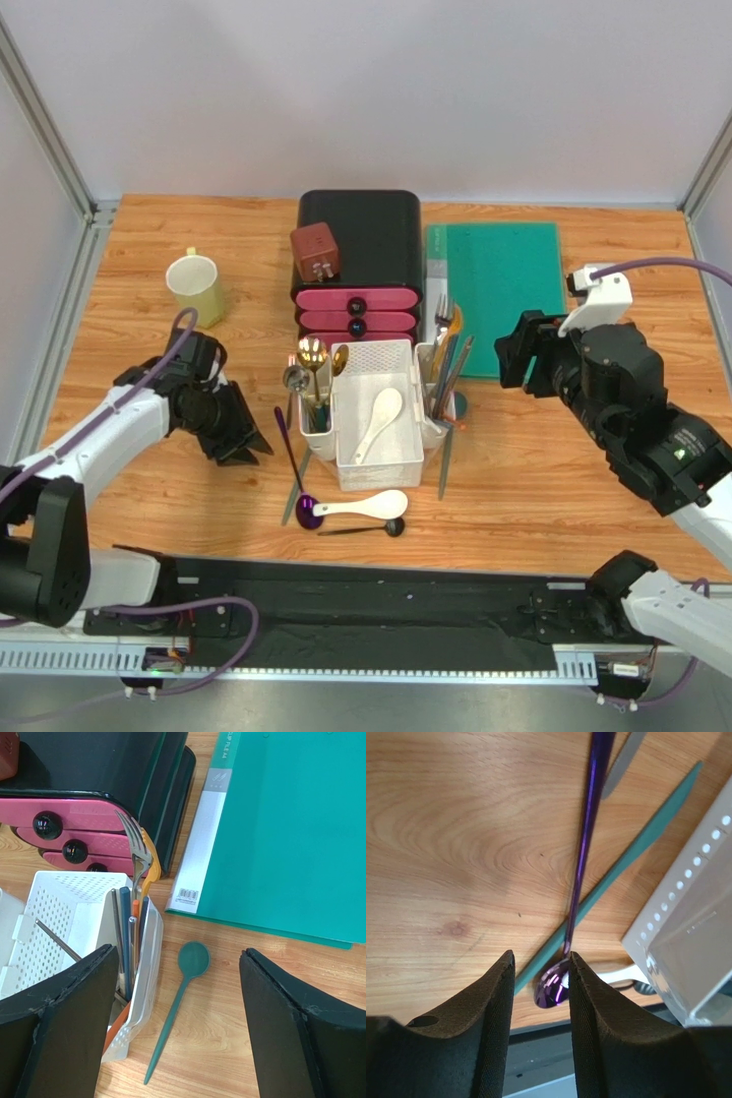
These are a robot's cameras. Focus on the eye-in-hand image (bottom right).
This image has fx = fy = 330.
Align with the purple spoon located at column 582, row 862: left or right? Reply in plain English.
In this image, the purple spoon located at column 582, row 862 sits on the gripper's right.
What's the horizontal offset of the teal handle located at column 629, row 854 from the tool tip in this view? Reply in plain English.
The side-to-side move that centers the gripper on the teal handle located at column 629, row 854 is 5.0 cm right.
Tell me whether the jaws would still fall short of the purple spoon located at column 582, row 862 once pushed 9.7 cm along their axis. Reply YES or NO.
NO
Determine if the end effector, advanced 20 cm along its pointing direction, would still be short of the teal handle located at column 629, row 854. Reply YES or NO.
NO
